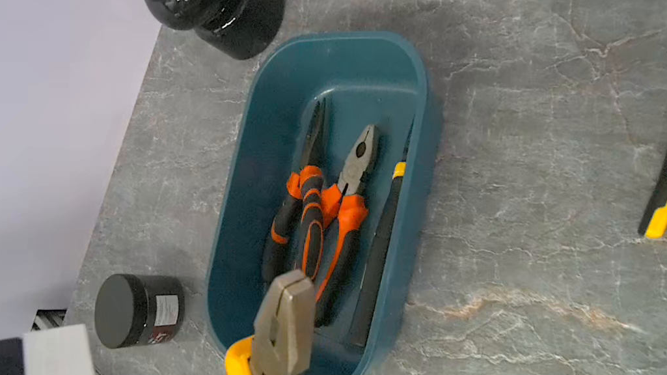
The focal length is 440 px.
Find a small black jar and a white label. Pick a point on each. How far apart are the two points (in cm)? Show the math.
Small black jar: at (127, 310), depth ≈ 42.5 cm
White label: at (170, 312), depth ≈ 45.4 cm
Gap across the image ≈ 3.1 cm
Depth gap = 45.4 - 42.5 = 2.9 cm
Total distance = √(gap across the image² + depth gap²) = √(3.1² + 2.9²) = 4.2 cm
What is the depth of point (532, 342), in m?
0.29
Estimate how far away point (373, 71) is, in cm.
36.4
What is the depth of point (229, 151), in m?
0.47
